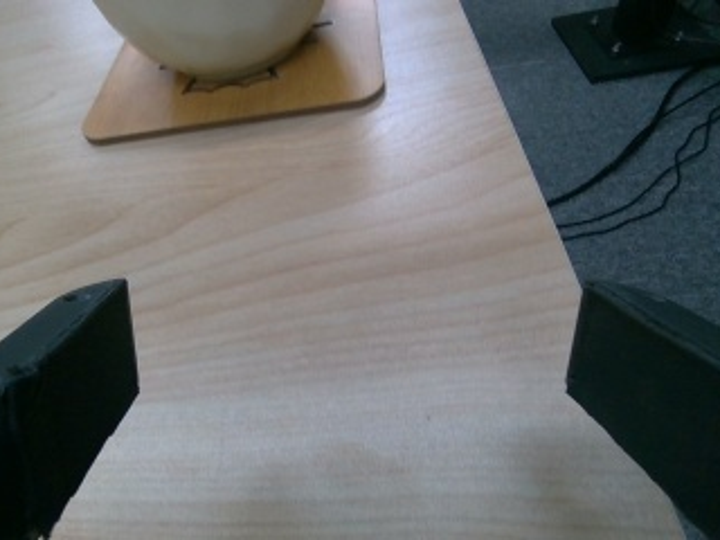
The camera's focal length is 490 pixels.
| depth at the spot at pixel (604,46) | 126.8 centimetres |
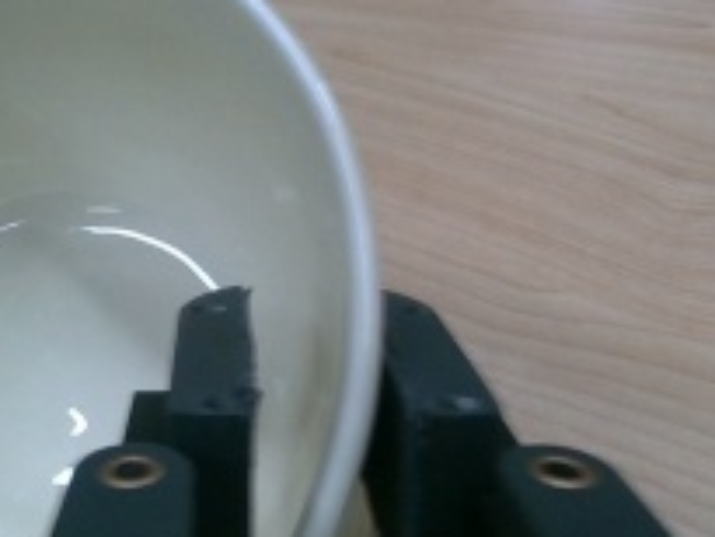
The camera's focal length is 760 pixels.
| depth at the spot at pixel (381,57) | 35.0 centimetres |
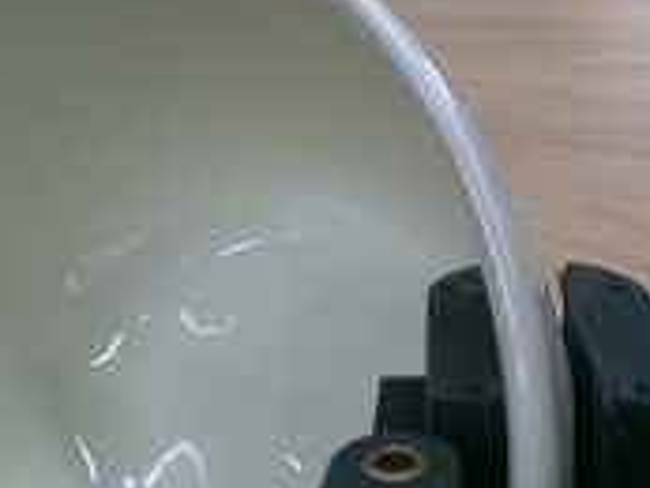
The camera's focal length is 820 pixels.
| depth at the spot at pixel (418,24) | 51.3 centimetres |
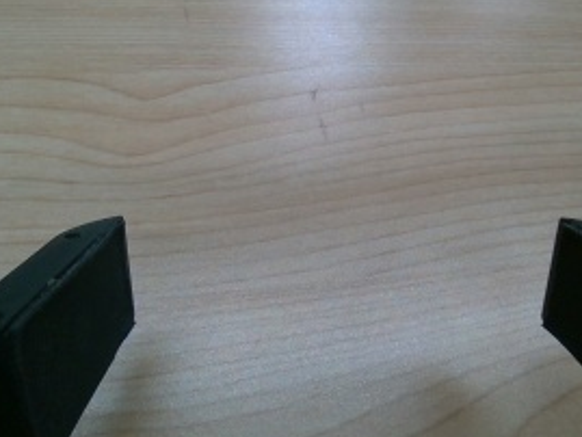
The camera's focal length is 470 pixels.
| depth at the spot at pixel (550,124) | 16.8 centimetres |
